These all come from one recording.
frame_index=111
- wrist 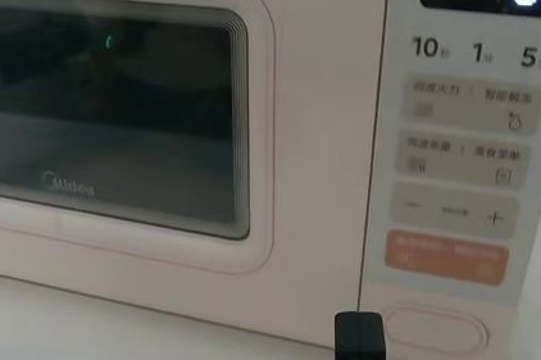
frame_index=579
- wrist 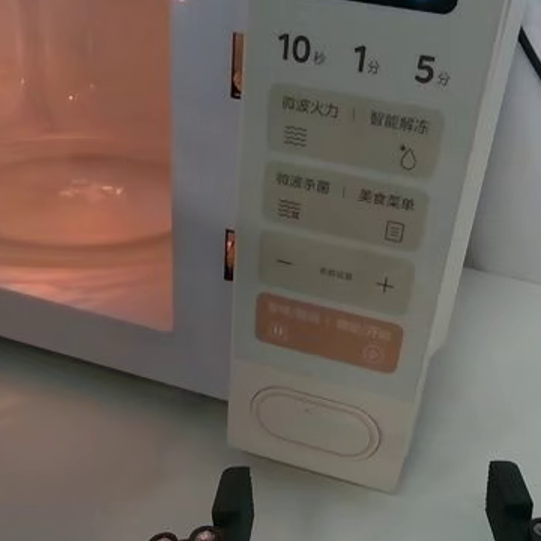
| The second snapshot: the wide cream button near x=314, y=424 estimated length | 2.2 inches |
